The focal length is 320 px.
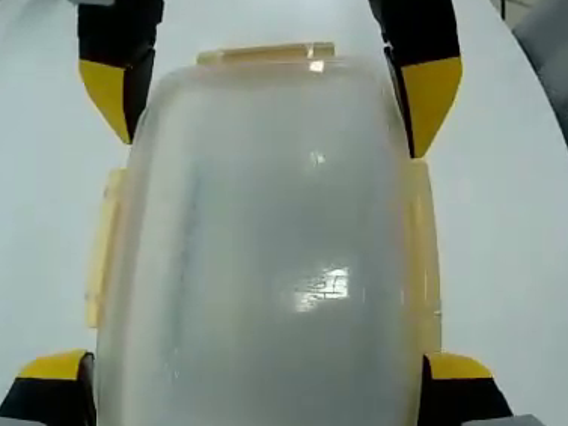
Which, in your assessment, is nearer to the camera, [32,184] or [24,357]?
[24,357]

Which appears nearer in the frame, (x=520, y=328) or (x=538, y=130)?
(x=520, y=328)

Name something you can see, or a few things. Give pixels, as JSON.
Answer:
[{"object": "clear food container", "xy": [265, 279]}]

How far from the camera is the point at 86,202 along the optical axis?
0.668 feet

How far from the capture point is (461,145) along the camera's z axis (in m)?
0.182

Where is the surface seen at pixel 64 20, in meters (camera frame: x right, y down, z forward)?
(-0.335, -0.297, 0.336)

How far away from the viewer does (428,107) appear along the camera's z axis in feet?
0.322

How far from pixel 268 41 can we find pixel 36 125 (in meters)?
0.250

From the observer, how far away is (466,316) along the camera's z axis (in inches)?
5.83

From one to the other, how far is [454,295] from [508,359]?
0.181 feet

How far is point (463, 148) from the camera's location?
0.182 m

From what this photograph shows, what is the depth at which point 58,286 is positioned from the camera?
0.184 m

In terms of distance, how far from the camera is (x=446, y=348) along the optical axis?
5.67 inches

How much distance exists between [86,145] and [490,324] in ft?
1.026

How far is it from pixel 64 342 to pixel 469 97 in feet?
1.108

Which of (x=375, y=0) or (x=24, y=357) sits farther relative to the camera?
(x=24, y=357)

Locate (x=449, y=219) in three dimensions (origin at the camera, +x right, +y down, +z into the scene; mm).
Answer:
(96, 4, 168)

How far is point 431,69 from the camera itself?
0.284 ft
